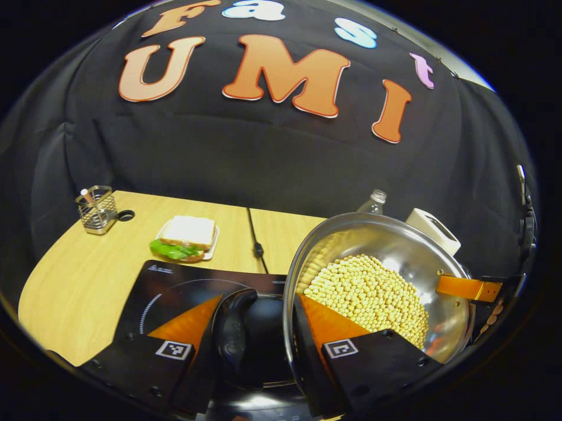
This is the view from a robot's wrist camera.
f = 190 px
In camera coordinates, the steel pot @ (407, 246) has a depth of 24.0 centimetres.
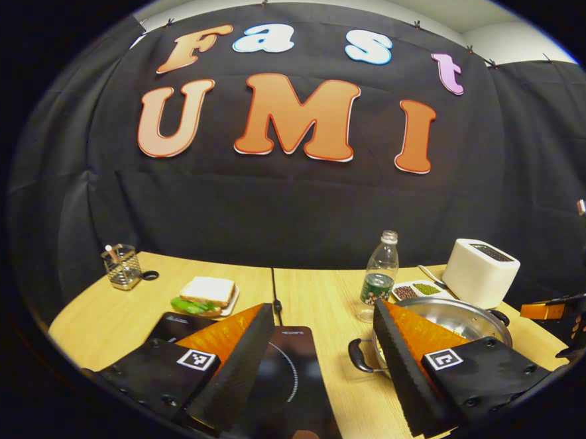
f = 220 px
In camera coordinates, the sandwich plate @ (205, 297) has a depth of 39.7 centimetres.
